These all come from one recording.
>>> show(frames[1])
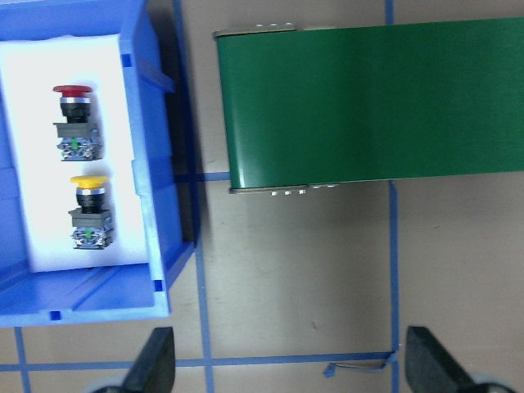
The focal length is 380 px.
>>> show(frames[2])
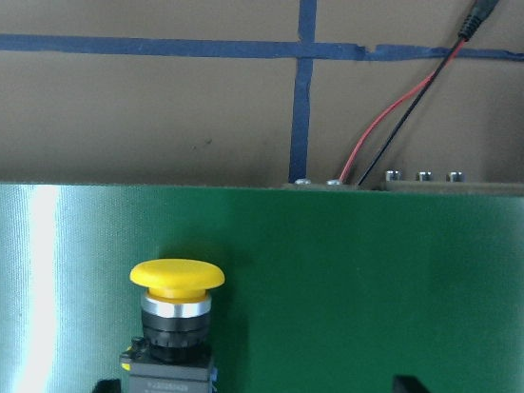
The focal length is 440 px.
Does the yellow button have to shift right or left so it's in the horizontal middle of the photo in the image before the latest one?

right

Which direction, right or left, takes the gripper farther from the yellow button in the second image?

right

